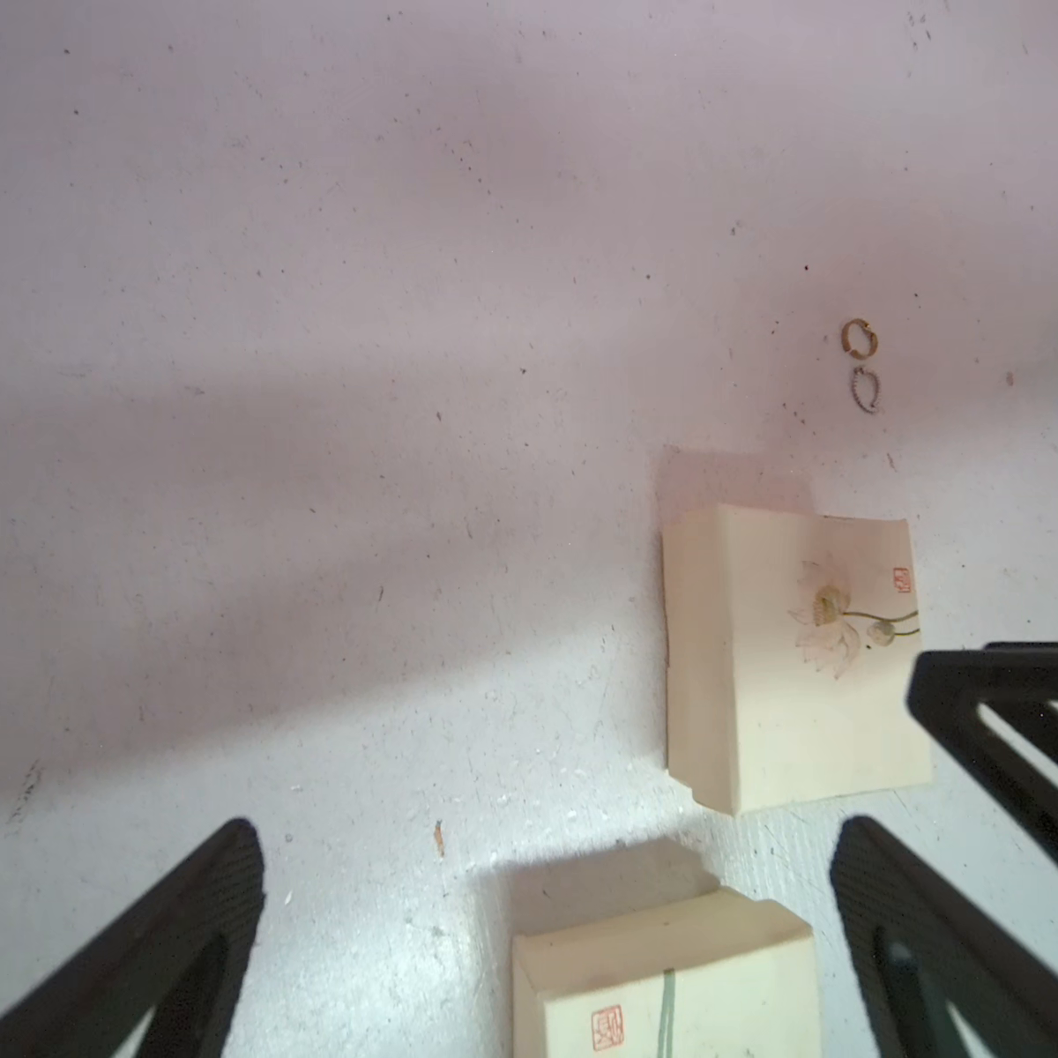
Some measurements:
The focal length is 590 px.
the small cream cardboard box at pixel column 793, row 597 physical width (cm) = 9.4
